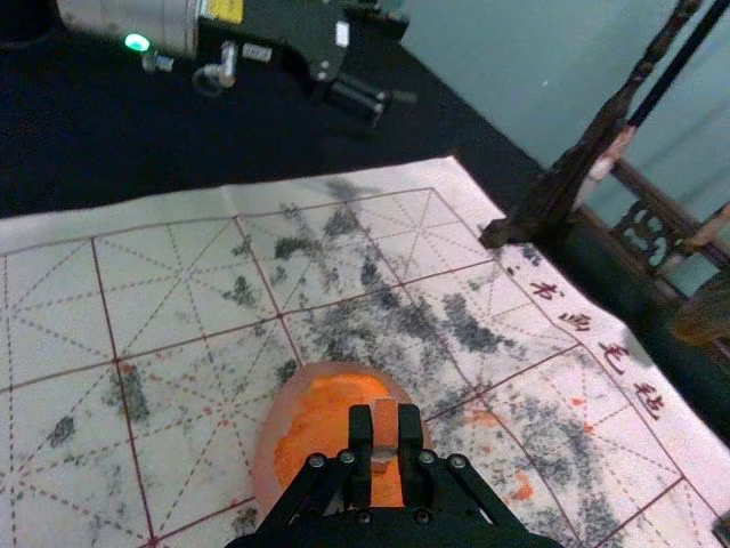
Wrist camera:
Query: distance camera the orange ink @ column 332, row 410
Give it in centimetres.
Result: Looks like 24.8cm.
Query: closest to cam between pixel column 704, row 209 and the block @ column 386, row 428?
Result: It's the block @ column 386, row 428.
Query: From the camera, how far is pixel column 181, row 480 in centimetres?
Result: Somewhere near 22.1cm.
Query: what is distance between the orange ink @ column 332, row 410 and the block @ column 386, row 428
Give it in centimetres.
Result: I get 10.4cm.
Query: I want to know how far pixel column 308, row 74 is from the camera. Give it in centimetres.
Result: Estimated at 29.2cm.
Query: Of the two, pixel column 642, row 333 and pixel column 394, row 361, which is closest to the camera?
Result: Looks like pixel column 394, row 361.
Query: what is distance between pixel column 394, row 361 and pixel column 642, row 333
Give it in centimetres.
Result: The distance is about 21.4cm.
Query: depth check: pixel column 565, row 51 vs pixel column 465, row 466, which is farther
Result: Pixel column 565, row 51, it's more distant.
